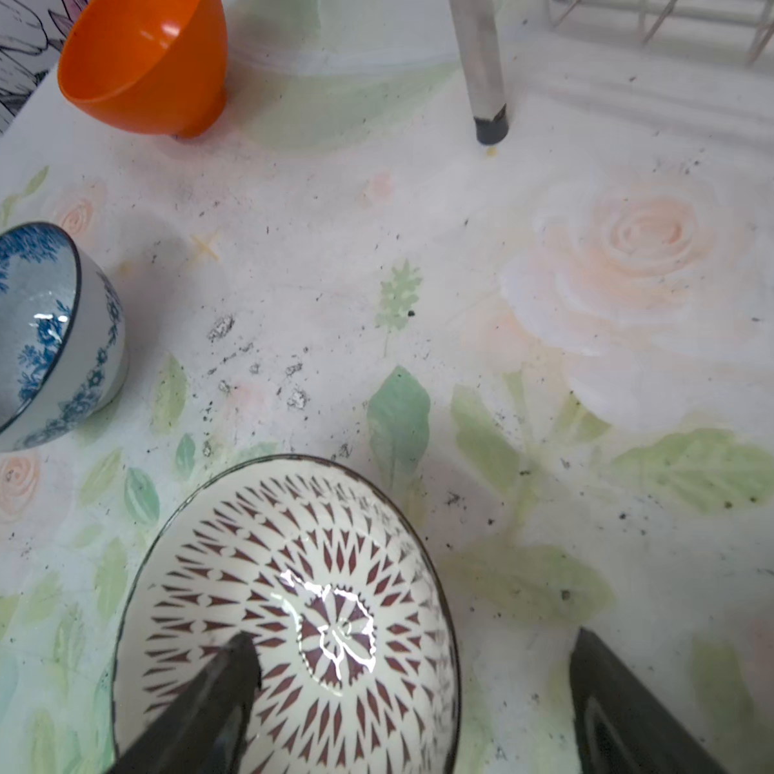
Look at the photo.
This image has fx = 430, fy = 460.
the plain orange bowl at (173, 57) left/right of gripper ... left
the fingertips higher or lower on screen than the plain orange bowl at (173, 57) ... lower
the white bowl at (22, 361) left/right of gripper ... left
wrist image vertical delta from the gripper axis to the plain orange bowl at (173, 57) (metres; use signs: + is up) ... 0.142
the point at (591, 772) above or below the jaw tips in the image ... below
